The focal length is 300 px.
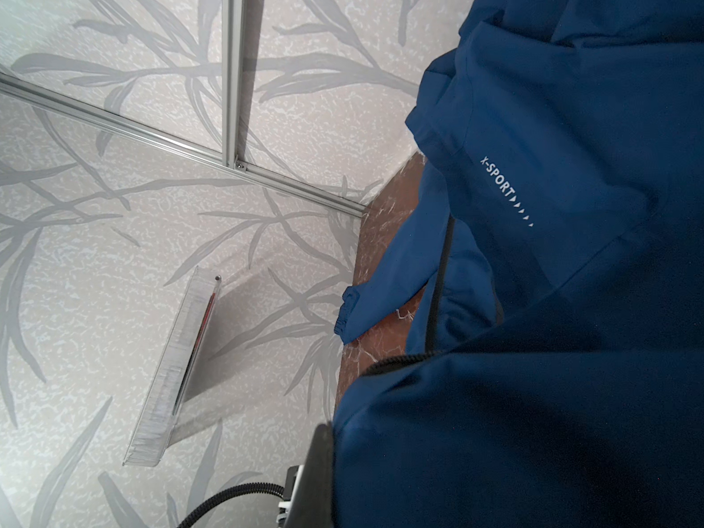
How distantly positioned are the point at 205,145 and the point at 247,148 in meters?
0.115

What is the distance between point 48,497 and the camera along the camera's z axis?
1.729ft

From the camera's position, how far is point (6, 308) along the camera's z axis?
0.567m

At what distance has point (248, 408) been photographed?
0.694 m

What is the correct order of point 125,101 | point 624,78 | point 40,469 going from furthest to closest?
point 125,101, point 40,469, point 624,78

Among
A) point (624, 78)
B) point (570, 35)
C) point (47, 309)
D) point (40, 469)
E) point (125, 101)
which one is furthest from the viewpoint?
point (125, 101)

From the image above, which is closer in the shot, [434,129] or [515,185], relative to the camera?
[515,185]

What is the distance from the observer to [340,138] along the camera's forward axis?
69.1 centimetres

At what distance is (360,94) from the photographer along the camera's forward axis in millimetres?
584

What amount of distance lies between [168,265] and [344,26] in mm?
602

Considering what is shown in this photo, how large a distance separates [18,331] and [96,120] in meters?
0.480

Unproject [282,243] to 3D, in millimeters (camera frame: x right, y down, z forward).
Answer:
(-197, -53, 827)

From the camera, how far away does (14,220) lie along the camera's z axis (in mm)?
607

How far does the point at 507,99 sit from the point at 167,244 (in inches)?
29.41

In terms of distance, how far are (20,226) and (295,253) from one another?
60.6cm

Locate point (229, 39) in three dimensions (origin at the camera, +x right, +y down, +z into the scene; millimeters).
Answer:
(-202, -343, 483)

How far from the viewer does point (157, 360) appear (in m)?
0.647

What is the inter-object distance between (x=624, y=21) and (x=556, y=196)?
0.393 feet

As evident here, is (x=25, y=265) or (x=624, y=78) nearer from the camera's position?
(x=624, y=78)

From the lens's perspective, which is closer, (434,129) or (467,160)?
(467,160)

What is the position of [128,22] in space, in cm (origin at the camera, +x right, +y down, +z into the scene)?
(-39.5, -40.0, 51.0)

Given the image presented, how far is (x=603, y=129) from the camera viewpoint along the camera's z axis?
0.219 meters

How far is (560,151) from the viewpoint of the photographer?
225 mm
